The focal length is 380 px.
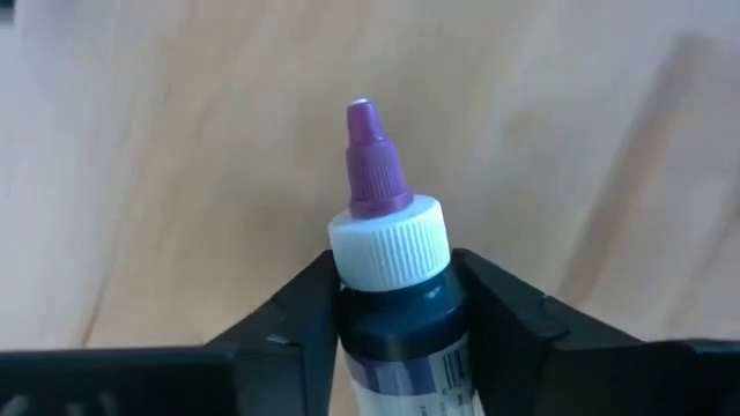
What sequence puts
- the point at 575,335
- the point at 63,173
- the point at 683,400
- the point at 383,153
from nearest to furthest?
the point at 683,400 < the point at 575,335 < the point at 383,153 < the point at 63,173

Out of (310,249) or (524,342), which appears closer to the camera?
(524,342)

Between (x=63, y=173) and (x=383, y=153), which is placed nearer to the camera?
(x=383, y=153)

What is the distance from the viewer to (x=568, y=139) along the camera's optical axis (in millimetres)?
117

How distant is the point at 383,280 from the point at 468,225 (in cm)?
4.8

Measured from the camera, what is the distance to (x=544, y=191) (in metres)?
0.119

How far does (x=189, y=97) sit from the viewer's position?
10.6cm

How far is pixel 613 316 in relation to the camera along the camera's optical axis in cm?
12.8

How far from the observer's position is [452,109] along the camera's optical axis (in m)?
0.113

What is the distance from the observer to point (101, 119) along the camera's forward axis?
0.343 feet

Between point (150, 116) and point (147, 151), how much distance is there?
0.010m

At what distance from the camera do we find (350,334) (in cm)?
8.5

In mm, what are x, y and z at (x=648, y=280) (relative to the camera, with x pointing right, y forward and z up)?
(95, 127, -24)

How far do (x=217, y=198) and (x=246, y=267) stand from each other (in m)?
0.023

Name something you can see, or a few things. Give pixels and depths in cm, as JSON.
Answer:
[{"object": "purple-capped bottle", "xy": [387, 244], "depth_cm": 8.0}]

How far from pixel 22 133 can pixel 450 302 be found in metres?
0.123

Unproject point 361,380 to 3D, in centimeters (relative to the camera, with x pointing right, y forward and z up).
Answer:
(-0.2, 8.7, -4.0)

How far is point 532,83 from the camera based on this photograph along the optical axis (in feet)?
0.372
